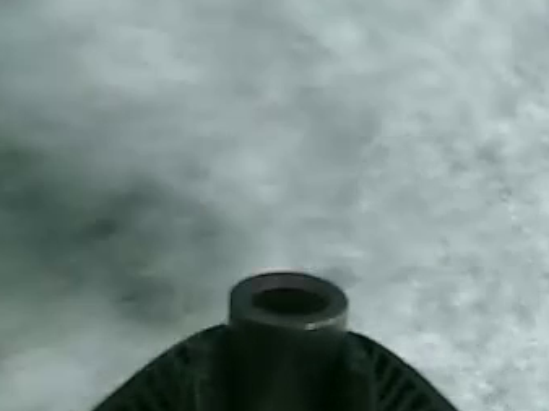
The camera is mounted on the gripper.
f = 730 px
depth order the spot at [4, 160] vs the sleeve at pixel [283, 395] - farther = spot at [4, 160]
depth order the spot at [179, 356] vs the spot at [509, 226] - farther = spot at [509, 226]
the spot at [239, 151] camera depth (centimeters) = 13
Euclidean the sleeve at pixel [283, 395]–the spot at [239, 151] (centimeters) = 4
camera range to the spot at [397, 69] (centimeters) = 12
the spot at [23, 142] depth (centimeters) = 13
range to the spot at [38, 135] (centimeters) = 13
